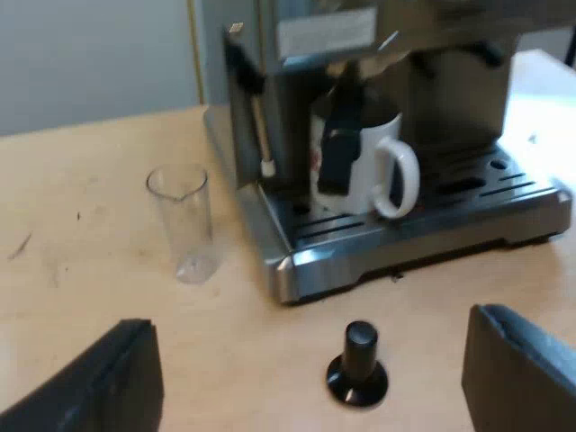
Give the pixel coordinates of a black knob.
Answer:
(358, 364)

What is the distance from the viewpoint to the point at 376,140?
463mm

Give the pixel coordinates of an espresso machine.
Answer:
[432, 81]

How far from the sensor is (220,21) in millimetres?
453

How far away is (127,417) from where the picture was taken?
3.88 inches

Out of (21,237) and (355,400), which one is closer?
(355,400)

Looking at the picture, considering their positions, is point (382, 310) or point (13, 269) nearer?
point (382, 310)

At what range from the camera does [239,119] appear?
1.662ft

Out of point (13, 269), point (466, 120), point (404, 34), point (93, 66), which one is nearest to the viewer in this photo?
point (404, 34)

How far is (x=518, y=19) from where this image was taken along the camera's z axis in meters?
0.413

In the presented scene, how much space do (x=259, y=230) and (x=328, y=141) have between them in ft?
0.545

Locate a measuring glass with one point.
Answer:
[184,220]

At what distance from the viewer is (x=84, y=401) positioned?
0.083m

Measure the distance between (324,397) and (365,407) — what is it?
3.3 cm

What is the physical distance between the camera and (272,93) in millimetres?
483

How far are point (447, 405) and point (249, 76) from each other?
312mm

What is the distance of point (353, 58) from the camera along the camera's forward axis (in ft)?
1.260

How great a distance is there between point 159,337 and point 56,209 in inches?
8.96

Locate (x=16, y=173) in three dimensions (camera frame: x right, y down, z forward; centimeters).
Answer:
(-33.2, -6.8, 65.7)

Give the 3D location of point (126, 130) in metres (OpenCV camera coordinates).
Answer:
(-0.225, -0.133, 0.732)
